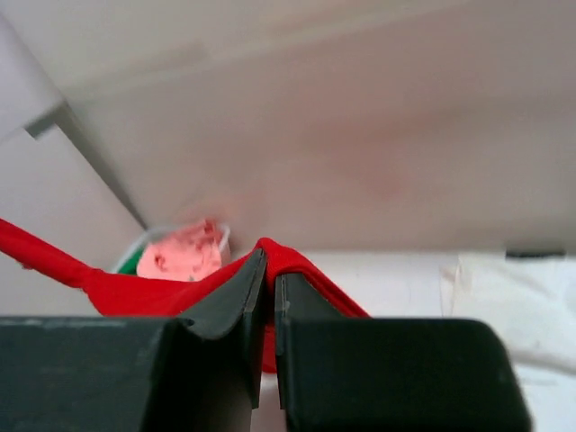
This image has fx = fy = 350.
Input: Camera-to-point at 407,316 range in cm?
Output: 76.8
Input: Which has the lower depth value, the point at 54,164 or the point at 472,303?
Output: point at 472,303
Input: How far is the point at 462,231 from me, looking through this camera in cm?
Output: 80.3
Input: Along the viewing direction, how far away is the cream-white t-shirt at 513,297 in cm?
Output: 70.3
